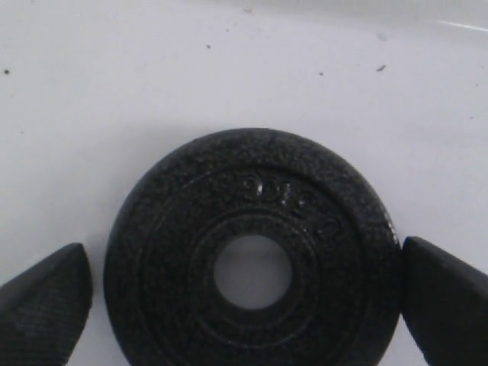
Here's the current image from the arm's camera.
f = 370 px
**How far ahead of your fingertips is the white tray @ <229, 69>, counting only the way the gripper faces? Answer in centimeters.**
2.6 centimeters

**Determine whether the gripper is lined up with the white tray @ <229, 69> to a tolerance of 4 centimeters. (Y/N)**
N

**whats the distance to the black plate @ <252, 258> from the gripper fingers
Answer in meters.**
0.006 meters

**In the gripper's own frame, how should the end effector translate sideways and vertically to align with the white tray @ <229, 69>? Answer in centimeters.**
left 0.6 centimeters, up 6.1 centimeters

